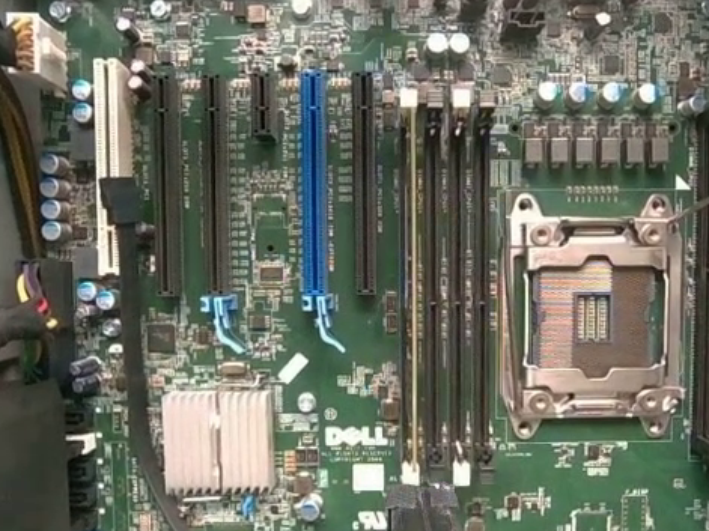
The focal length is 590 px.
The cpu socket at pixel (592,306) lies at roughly 0.24 metres from the camera.
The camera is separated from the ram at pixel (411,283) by 0.25 metres.
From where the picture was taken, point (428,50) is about 0.25 metres away.
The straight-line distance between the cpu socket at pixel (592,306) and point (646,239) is 0.03 metres.
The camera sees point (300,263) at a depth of 0.25 metres.
